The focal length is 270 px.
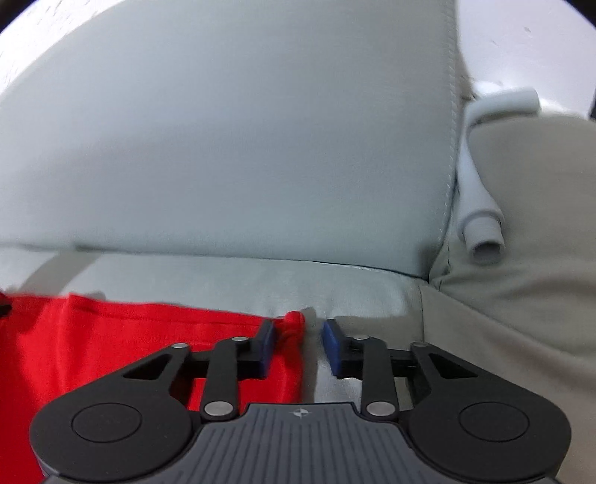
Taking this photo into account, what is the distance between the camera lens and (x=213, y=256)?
191mm

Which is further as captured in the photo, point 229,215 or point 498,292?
point 229,215

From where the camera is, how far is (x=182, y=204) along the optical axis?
0.193 m

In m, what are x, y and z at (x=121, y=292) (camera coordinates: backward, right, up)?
(-0.169, -0.131, -0.023)

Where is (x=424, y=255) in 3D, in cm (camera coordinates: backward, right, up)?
(-18.8, 8.9, 0.4)

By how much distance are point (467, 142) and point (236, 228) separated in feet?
0.611

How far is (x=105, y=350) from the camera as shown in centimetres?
13.5

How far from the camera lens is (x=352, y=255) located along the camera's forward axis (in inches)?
7.67

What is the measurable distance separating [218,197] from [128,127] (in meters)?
0.099

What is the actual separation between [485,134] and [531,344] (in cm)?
16.7

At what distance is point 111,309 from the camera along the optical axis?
154 mm

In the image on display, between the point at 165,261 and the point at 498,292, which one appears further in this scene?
the point at 165,261

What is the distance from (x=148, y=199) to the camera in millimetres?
194

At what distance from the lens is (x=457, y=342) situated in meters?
0.129

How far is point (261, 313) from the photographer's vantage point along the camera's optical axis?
0.160 meters

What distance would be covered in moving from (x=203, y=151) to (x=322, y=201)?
9.0 centimetres

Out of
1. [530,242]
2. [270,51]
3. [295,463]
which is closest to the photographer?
[295,463]
